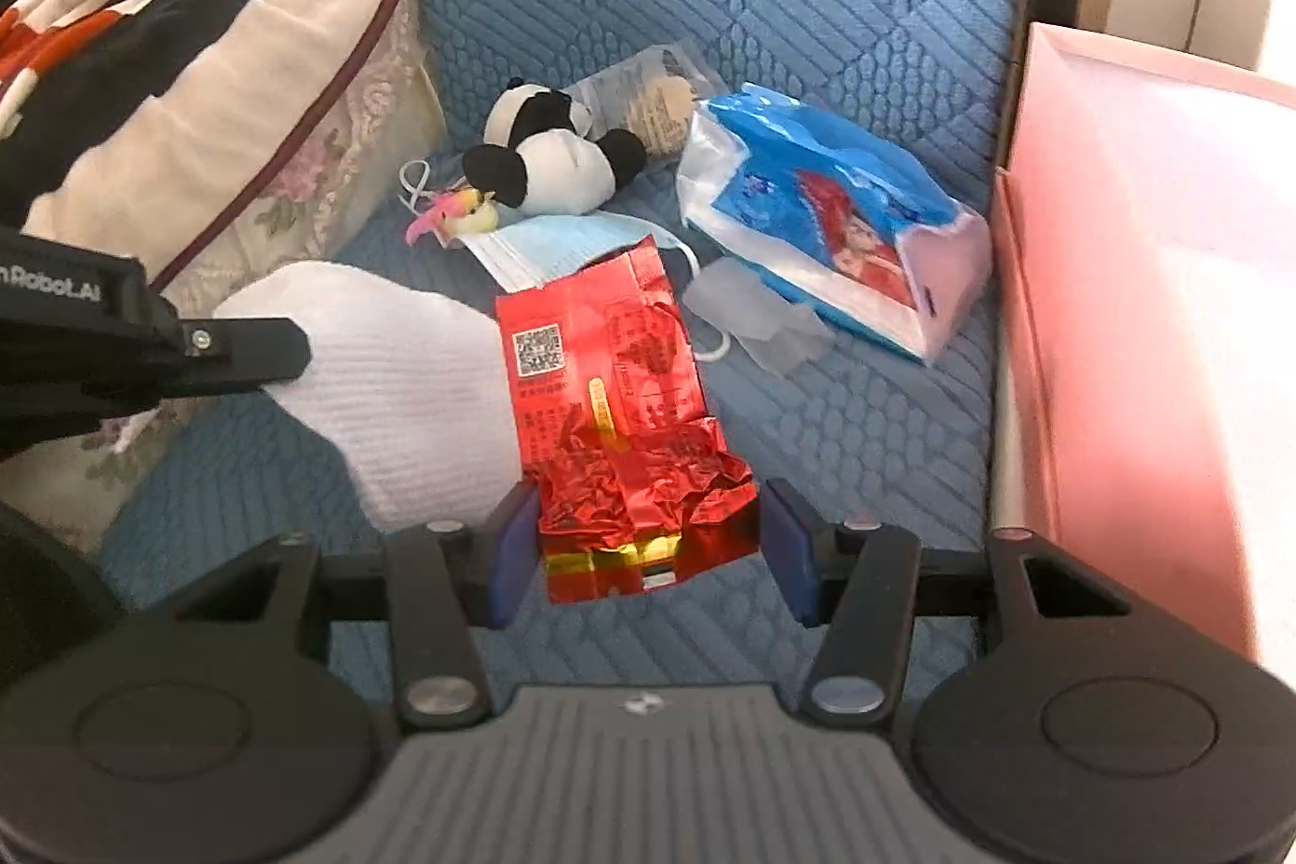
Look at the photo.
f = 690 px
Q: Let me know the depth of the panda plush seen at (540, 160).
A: approx. 34.3 cm
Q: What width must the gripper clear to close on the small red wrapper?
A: approx. 3.8 cm
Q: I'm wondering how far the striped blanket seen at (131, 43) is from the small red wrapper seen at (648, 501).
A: approx. 35.7 cm
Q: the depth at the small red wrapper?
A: approx. 12.7 cm
